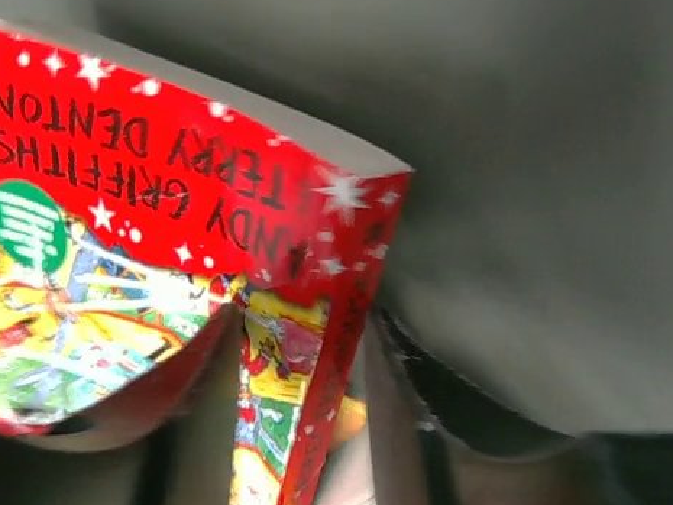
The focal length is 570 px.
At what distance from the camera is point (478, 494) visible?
0.159ft

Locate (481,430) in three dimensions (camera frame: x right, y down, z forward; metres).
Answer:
(0.018, 0.023, 0.073)

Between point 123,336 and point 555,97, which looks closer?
point 555,97

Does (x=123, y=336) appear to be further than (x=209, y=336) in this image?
Yes

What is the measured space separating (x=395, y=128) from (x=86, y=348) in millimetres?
120

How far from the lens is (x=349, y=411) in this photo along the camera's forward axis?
0.170m

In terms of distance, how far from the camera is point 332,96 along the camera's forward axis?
142 millimetres

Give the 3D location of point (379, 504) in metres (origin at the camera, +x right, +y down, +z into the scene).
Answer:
(0.008, 0.049, 0.112)

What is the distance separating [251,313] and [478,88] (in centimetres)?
7.3

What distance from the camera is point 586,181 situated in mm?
116

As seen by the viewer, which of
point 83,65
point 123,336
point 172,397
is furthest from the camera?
point 123,336

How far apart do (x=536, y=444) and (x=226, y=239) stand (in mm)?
89

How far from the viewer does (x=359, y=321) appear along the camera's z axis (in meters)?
0.138

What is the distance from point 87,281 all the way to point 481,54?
124mm

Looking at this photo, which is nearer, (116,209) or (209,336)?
(209,336)

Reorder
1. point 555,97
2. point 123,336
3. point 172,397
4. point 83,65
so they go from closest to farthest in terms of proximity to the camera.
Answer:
point 172,397
point 555,97
point 83,65
point 123,336

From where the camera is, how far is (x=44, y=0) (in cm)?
19.2

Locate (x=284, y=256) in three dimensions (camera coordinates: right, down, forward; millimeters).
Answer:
(-12, 1, 128)

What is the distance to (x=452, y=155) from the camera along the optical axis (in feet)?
0.429

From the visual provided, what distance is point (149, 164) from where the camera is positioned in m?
0.139

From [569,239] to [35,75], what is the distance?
0.138 m

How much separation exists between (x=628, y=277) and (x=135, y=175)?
0.386ft

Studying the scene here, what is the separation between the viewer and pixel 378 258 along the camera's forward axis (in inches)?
5.18
